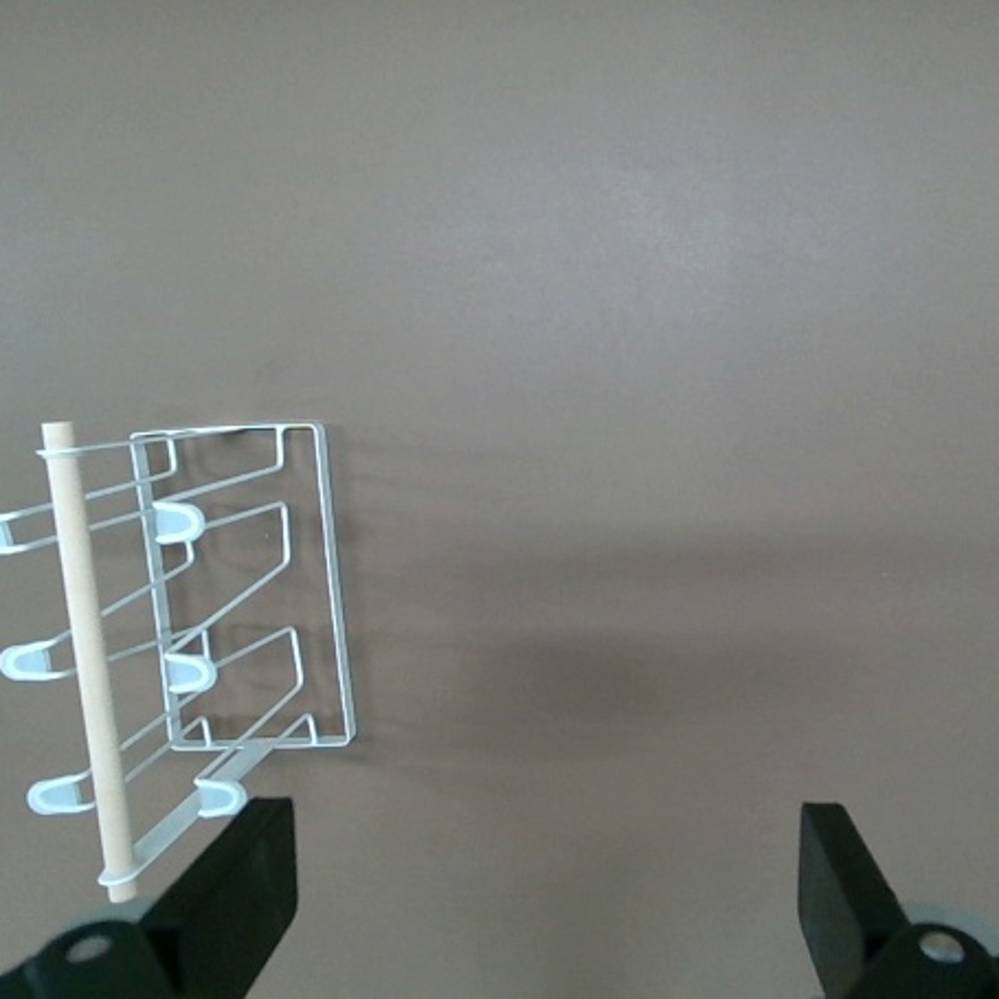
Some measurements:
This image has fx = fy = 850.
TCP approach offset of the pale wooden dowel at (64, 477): 25.2 cm
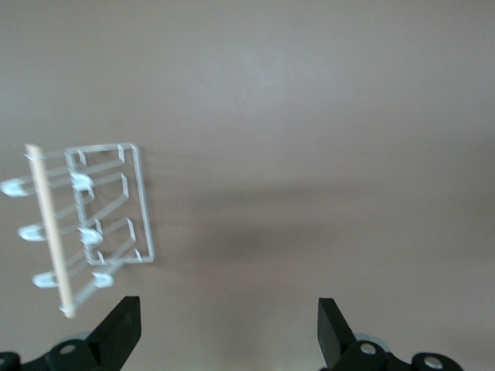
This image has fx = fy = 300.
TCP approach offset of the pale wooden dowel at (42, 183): 23.8 cm
